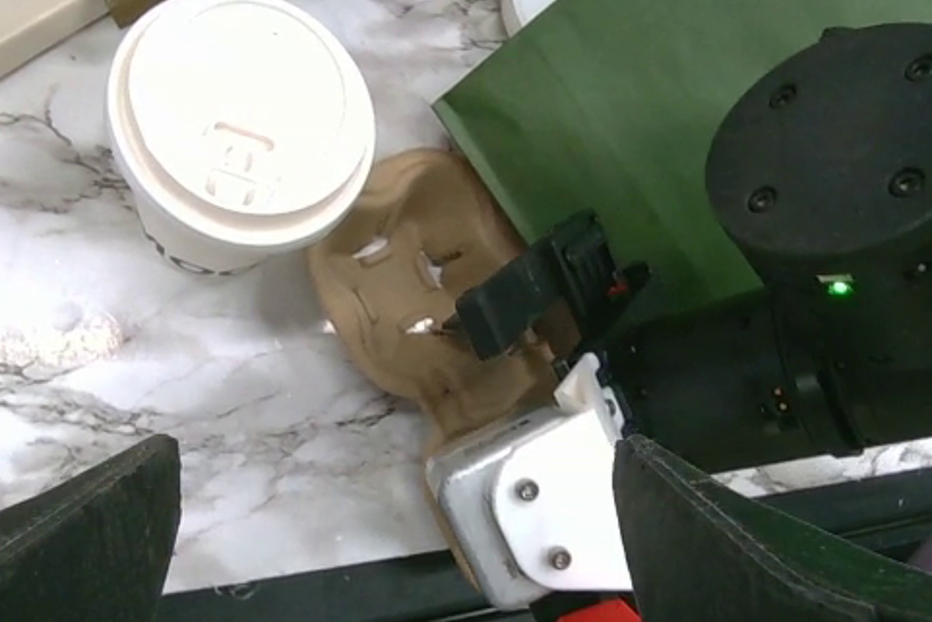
<question>What distance separates the green bag near <599, 109> from the camera?
Options: 645 mm | 68 mm | 305 mm | 144 mm</question>
<answer>305 mm</answer>
<question>What gripper opening do I need for the white lid near <241, 115>?
Options: 39 mm | 83 mm</question>
<answer>83 mm</answer>
<question>The green bag near <599, 109> is how far from the white lid near <241, 115>?
Options: 68 mm | 32 mm | 144 mm</question>
<answer>144 mm</answer>
